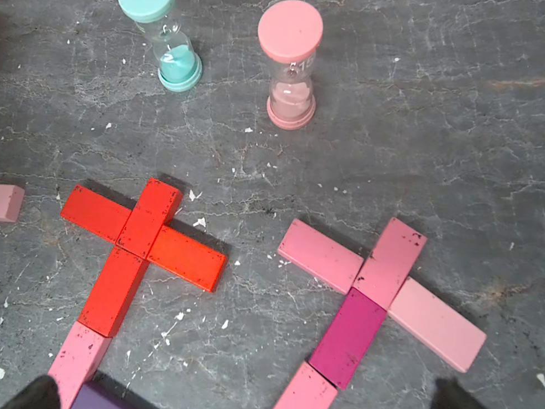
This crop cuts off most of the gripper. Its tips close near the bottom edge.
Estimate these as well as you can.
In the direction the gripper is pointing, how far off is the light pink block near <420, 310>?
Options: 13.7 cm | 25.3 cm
13.7 cm

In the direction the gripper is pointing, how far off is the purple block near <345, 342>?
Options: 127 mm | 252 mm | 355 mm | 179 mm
127 mm

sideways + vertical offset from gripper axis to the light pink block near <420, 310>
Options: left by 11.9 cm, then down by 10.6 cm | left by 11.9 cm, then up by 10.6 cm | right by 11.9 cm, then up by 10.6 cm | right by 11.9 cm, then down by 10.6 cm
right by 11.9 cm, then down by 10.6 cm

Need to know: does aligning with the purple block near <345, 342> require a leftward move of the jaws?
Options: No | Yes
No

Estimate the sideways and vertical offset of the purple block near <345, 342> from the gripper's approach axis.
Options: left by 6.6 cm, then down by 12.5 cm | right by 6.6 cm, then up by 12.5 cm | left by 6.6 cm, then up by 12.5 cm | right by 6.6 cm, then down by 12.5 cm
right by 6.6 cm, then down by 12.5 cm

